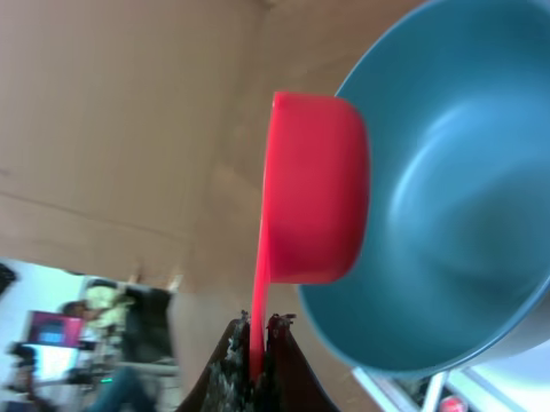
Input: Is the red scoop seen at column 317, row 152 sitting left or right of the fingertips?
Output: Right, that's it.
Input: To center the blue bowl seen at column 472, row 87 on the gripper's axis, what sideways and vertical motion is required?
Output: Shift 4.2in to the right and 1.8in up.
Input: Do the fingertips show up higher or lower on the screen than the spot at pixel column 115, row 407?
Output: In the picture, the fingertips appear higher than the spot at pixel column 115, row 407.
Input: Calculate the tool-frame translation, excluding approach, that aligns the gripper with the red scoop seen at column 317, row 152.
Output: It's 0.5in to the right and 1.7in up in the gripper's frame.
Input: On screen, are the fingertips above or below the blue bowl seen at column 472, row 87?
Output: The fingertips appear below the blue bowl seen at column 472, row 87 in the frame.
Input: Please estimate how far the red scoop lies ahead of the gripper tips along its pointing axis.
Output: Something like 0.9in.
